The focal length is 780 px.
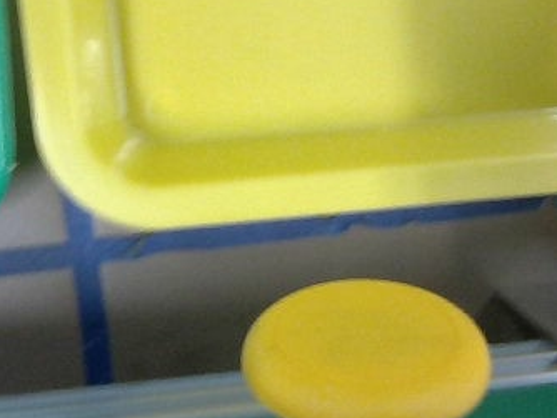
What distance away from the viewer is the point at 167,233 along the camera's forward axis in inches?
11.20

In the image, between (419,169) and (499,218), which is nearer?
(419,169)

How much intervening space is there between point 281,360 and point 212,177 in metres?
0.13

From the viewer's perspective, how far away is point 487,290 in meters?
0.30

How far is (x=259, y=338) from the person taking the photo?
13.5cm

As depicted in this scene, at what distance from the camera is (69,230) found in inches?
11.04

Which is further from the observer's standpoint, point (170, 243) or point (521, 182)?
point (170, 243)

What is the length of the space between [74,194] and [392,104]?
116 mm

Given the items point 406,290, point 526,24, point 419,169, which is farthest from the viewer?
point 526,24

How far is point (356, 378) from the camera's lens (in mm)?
123

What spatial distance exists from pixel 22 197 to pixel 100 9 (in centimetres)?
7.3

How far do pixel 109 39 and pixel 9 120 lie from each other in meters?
0.04

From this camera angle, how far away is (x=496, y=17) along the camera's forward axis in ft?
0.90

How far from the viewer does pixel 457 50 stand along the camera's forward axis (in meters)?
0.28

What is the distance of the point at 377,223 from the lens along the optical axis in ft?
0.96

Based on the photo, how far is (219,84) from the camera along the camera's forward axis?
0.892 ft

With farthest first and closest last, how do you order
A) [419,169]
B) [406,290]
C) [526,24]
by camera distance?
1. [526,24]
2. [419,169]
3. [406,290]

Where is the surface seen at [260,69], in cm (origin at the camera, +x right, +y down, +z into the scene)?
(-0.6, -4.9, 27.2)

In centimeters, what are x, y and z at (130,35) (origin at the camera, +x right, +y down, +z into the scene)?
(-5.0, -5.9, 26.5)

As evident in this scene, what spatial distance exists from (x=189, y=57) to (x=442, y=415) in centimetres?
18.0

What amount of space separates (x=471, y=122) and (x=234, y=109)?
8.6 centimetres

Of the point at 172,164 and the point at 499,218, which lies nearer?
the point at 172,164

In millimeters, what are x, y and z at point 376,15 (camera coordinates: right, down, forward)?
(34, -68, 271)
